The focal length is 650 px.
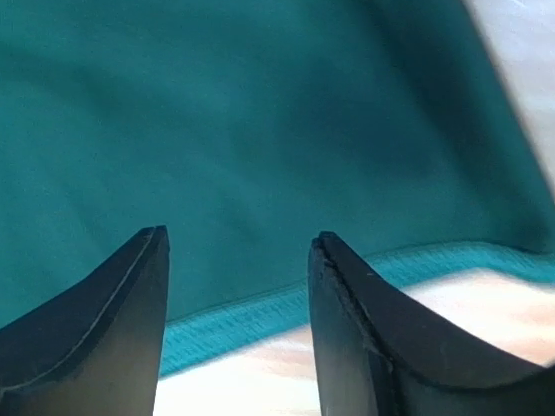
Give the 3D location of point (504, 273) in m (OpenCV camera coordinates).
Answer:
(0.065, 0.018, 0.191)

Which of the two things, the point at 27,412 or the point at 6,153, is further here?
the point at 6,153

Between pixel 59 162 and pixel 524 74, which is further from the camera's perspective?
pixel 59 162

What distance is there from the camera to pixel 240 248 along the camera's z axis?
7.93 inches

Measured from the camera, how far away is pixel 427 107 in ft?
0.55

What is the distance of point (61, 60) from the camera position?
17.6cm

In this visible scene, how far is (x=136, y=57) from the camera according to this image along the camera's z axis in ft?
0.56

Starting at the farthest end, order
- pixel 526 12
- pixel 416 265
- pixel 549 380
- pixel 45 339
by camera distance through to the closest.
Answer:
pixel 416 265
pixel 526 12
pixel 45 339
pixel 549 380

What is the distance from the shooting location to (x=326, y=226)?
0.629 feet

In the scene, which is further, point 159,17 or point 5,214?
point 5,214

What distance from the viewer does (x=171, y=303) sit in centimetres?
21.8

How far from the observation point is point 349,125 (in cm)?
17.3

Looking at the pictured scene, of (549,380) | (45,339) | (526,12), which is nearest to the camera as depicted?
(549,380)

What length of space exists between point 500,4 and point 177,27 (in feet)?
0.26

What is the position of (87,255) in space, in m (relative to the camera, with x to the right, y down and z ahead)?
(-0.063, 0.016, 0.212)

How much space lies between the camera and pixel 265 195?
19.0 cm

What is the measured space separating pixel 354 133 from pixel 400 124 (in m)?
0.01

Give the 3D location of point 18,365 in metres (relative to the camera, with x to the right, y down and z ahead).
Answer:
(-0.030, 0.018, 0.074)

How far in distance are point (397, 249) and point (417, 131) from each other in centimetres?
3.8

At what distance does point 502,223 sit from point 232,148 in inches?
3.04

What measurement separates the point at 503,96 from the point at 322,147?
48 millimetres

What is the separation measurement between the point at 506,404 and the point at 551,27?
130 millimetres

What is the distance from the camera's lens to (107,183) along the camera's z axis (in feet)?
0.64
